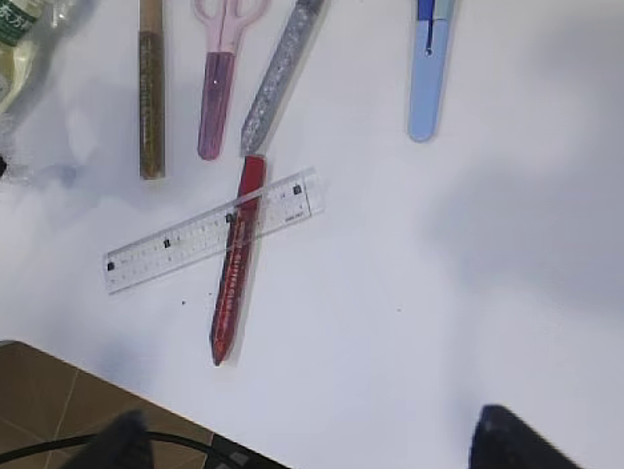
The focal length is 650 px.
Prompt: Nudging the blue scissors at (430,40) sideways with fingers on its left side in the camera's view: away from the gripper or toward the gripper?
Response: Away from the gripper.

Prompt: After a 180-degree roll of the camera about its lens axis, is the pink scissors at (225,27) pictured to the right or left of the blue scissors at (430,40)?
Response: Right.

